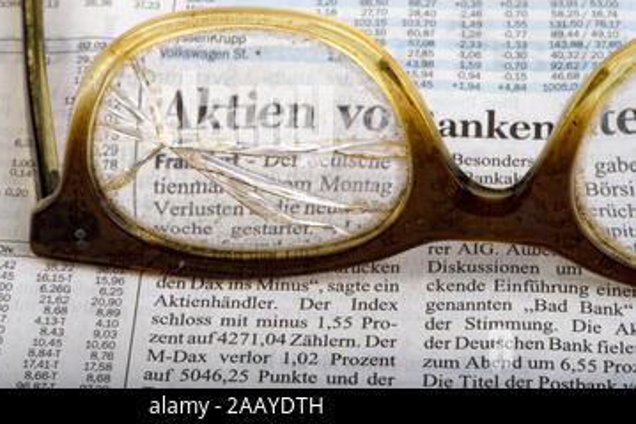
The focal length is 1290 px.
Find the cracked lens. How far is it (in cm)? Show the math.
Pixel: (247, 141)
Edge pixels: (94, 130), (406, 155)
Apparent size = √((406 − 94)² + (155 − 130)²) = 313 px
True size ≈ 4.9 cm
Depth = focal length × true size ÷ apparent size = 1290 × 4.9 ÷ 313 = 20.2 cm
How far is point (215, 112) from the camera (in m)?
0.202
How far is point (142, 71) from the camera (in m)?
0.203
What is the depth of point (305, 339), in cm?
19.7
